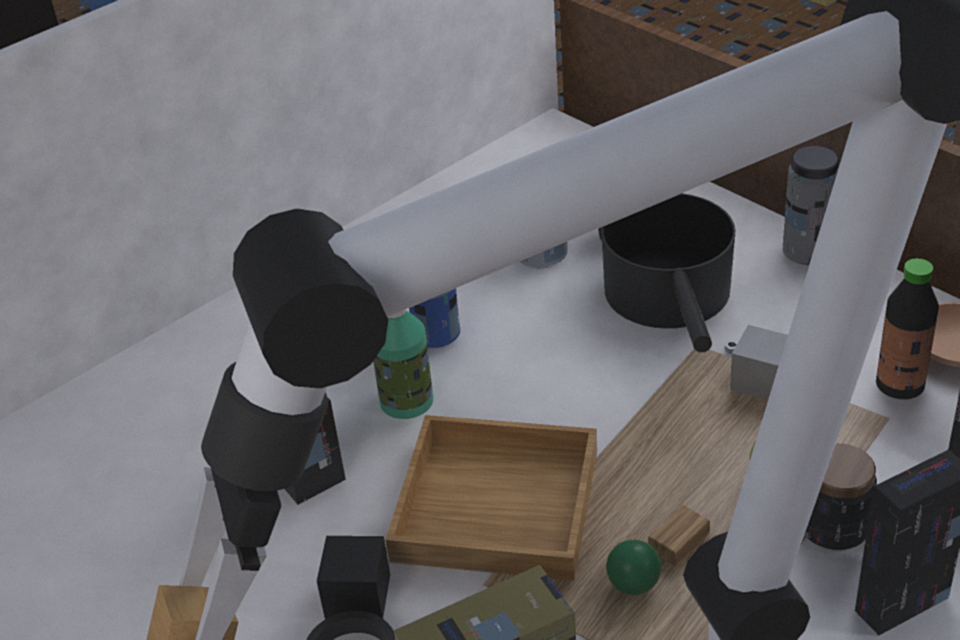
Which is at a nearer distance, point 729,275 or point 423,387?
point 423,387

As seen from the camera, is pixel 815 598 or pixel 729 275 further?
pixel 729 275

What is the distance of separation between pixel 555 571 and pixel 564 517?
85 mm

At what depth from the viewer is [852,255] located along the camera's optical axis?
0.995m

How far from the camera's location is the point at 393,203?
203.7cm

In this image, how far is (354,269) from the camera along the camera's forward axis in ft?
2.804

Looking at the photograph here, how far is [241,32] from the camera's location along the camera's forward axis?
172.9 centimetres

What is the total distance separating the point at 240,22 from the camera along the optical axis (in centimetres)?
172.2

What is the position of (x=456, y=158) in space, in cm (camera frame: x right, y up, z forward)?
(-3.5, 24.4, 210.6)

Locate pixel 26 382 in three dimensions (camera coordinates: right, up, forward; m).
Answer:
(-0.563, -0.078, 1.733)

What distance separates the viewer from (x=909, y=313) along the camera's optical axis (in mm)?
1567

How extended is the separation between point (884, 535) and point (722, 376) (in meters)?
0.416

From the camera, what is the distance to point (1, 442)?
1.699m

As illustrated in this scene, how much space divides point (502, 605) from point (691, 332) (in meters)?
0.422

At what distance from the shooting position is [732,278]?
1.844 m

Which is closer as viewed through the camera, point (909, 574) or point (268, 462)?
point (268, 462)

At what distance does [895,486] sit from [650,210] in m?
0.656
